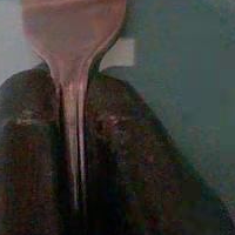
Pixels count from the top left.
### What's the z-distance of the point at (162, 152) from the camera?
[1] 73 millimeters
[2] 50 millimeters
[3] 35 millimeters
[1]

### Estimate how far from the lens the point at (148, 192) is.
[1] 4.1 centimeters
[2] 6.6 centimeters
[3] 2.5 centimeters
[2]

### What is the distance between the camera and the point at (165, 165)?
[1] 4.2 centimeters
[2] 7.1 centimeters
[2]

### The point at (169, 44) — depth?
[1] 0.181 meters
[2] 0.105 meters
[2]

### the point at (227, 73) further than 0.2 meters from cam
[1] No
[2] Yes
[1]

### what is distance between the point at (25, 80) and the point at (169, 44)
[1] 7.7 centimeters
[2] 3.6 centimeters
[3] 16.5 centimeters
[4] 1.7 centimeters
[2]

